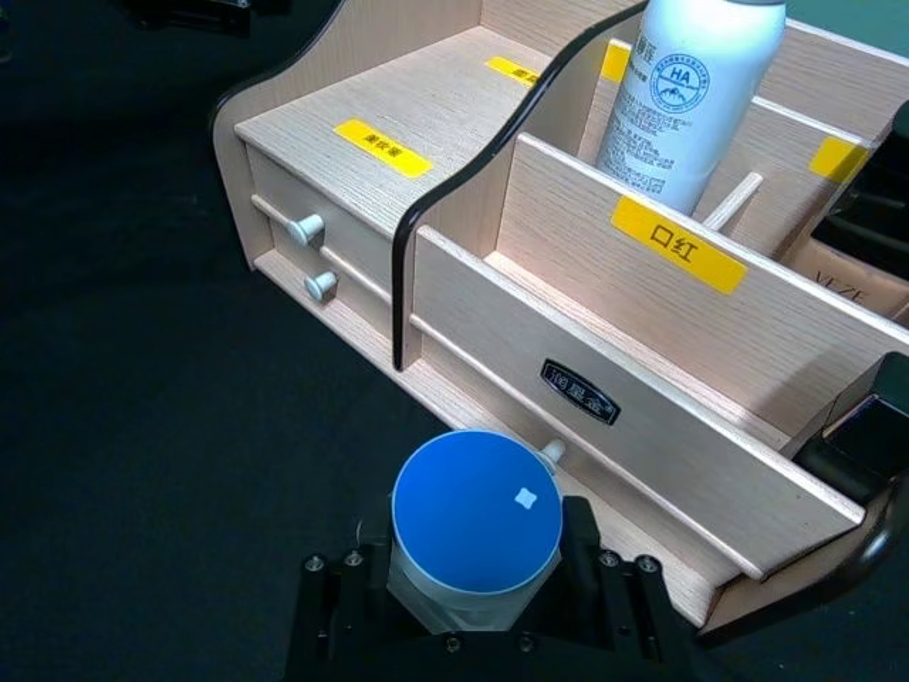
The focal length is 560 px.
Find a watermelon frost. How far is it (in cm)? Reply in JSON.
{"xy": [475, 517], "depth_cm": 15.0}
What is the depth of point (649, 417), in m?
0.173
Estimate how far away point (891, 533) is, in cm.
13.7
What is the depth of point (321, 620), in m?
0.121
